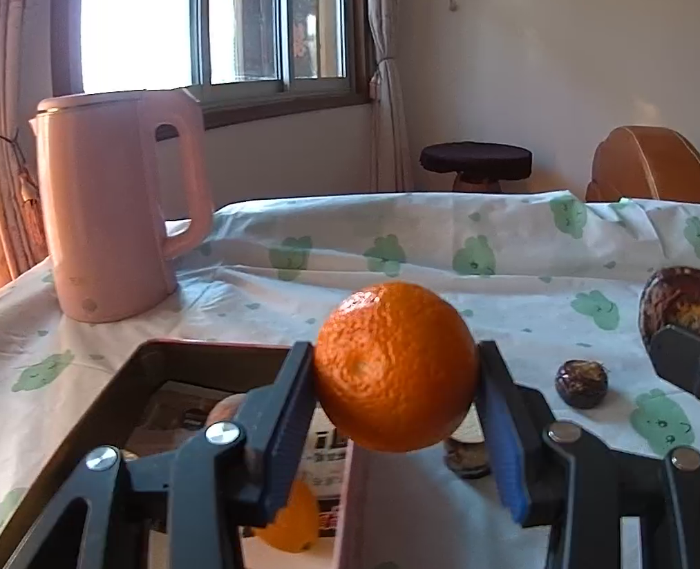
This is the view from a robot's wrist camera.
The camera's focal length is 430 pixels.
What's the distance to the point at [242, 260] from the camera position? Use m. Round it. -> about 0.4 m
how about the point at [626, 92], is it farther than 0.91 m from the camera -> yes
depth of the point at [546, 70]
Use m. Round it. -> about 2.0 m
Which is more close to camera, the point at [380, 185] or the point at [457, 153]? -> the point at [457, 153]
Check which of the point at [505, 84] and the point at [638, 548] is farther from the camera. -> the point at [505, 84]
